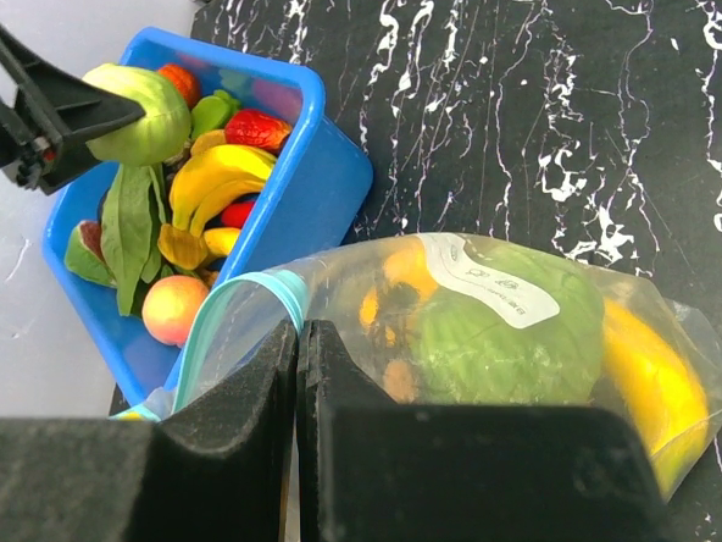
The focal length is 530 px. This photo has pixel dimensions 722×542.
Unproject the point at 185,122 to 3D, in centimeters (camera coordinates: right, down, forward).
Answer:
(-15.4, -13.0, 45.5)

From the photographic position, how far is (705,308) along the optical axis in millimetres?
316

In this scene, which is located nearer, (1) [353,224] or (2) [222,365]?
(2) [222,365]

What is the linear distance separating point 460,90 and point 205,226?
1.014ft

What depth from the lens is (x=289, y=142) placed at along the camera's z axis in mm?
384

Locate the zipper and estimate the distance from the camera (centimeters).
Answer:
(284, 288), 14.7 centimeters

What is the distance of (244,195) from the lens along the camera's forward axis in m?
0.576

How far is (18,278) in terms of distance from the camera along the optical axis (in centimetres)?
63.6

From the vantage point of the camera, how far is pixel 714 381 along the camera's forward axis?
0.974 ft

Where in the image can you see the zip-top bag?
[495, 326]

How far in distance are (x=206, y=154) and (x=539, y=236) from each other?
33.0 cm

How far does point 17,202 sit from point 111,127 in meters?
0.334

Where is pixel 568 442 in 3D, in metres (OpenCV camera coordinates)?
(0.013, 0.011, 0.034)

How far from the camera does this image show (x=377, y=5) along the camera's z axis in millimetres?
557

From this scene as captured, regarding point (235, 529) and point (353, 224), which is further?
point (353, 224)

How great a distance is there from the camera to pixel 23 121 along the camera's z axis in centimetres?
37.2

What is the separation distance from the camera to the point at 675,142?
34.8cm

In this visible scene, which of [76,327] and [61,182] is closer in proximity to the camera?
[61,182]
